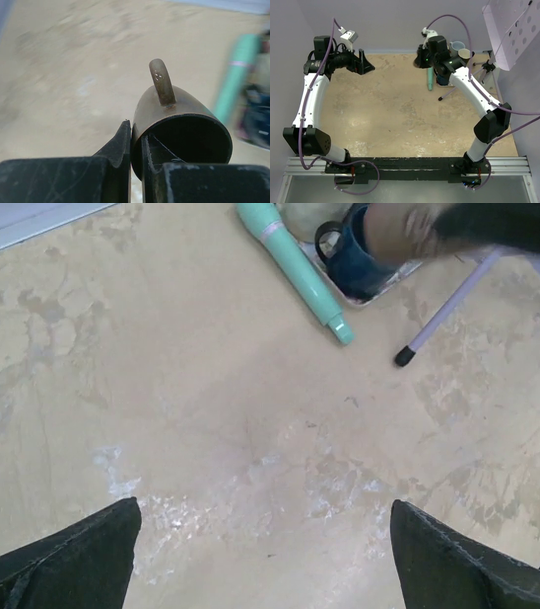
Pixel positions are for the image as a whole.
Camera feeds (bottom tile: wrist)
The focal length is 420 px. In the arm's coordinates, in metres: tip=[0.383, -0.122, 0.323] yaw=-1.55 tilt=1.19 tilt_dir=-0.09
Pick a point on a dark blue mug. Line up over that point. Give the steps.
Dark blue mug: pixel (356, 257)
Spot straight below the gripper: (190, 557)
Offset right in the image ~ 0.163 m
Offset up in the image ~ 0.348 m
Image right, in the arm's axes = (cos(yaw), sin(yaw)) = (cos(-1.55), sin(-1.55)) = (0.021, -1.000)
Image up, in the arm's axes = (-sin(yaw), cos(yaw)) = (1.000, 0.021)
Move = offset right * image right + offset up * image up = 0.163 * (0.021, -1.000) + 0.348 * (1.000, 0.021) = (0.351, -0.156) m
New position = tip + move = (0.383, -0.122) + (0.351, -0.156) = (0.734, -0.278) m
Length of the move = sqrt(0.351**2 + (-0.156)**2) = 0.384 m
Lined up before moving (within 0.02 m)? 0.384 >= 0.02, so no
